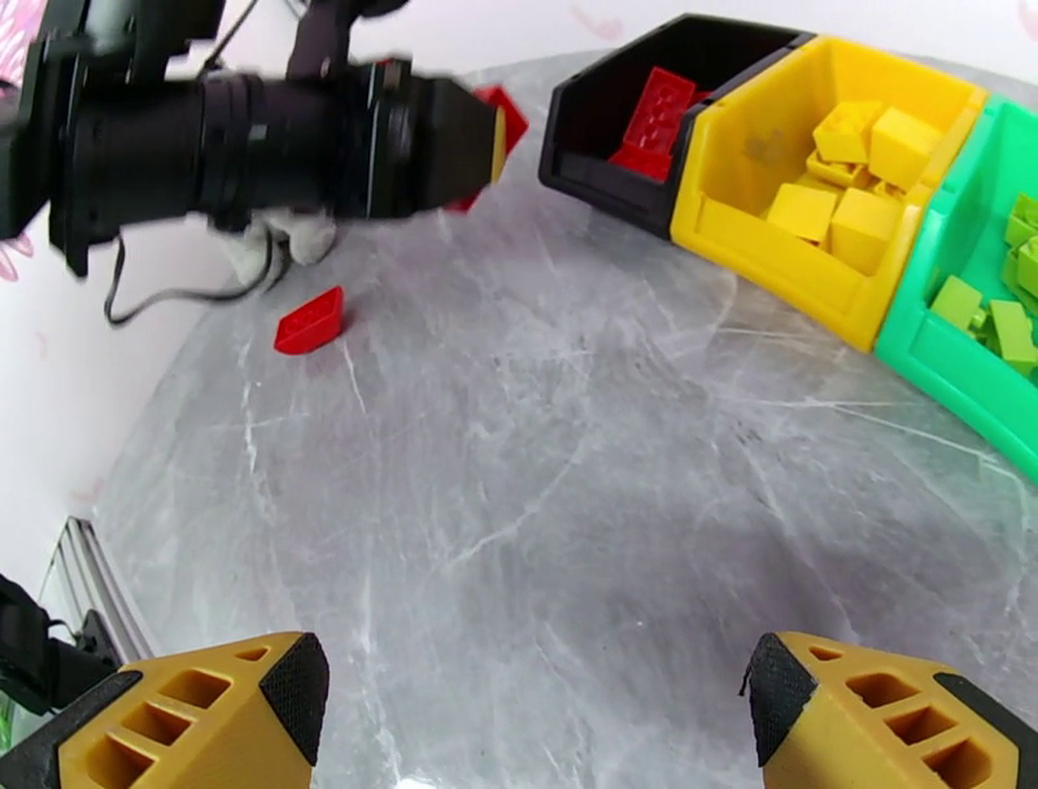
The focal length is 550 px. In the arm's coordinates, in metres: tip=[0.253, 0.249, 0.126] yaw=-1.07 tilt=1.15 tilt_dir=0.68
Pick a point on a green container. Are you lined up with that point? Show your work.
Green container: at (906, 349)
Going straight down, the gripper lands at: (660, 702)
Error right in the picture ≈ 0.122 m
Error up in the picture ≈ 0.103 m
Picture right, in the arm's axes = (cos(yaw), sin(yaw)) = (cos(-1.07), sin(-1.07)) = (0.480, -0.877)
Picture up, in the arm's axes = (-sin(yaw), cos(yaw)) = (0.877, 0.480)
Move = error right × picture right + error up × picture up = 0.122 × (0.480, -0.877) + 0.103 × (0.877, 0.480) = (0.149, -0.058) m
New position = tip + move = (0.253, 0.249) + (0.149, -0.058) = (0.402, 0.191) m
Length of the move = √(0.149² + (-0.058)²) = 0.160 m
Lined up (within 0.02 m)? 0.160 ≥ 0.02, so no
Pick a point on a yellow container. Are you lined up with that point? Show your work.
Yellow container: at (751, 145)
Going straight down, the gripper lands at: (660, 702)
Error right in the picture ≈ 0.098 m
Error up in the picture ≈ 0.240 m
Picture right, in the arm's axes = (cos(yaw), sin(yaw)) = (cos(-1.07), sin(-1.07)) = (0.480, -0.877)
Picture up, in the arm's axes = (-sin(yaw), cos(yaw)) = (0.877, 0.480)
Move = error right × picture right + error up × picture up = 0.098 × (0.480, -0.877) + 0.240 × (0.877, 0.480) = (0.258, 0.029) m
New position = tip + move = (0.253, 0.249) + (0.258, 0.029) = (0.511, 0.278) m
Length of the move = √(0.258² + 0.029²) = 0.260 m
Lined up (within 0.02 m)? 0.260 ≥ 0.02, so no
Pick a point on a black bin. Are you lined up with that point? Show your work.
Black bin: at (711, 51)
Going straight down, the gripper lands at: (660, 702)
Error right in the picture ≈ 0.120 m
Error up in the picture ≈ 0.387 m
Picture right, in the arm's axes = (cos(yaw), sin(yaw)) = (cos(-1.07), sin(-1.07)) = (0.480, -0.877)
Picture up, in the arm's axes = (-sin(yaw), cos(yaw)) = (0.877, 0.480)
Move = error right × picture right + error up × picture up = 0.120 × (0.480, -0.877) + 0.387 × (0.877, 0.480) = (0.397, 0.081) m
New position = tip + move = (0.253, 0.249) + (0.397, 0.081) = (0.650, 0.330) m
Length of the move = √(0.397² + 0.081²) = 0.405 m
Lined up (within 0.02 m)? 0.405 ≥ 0.02, so no
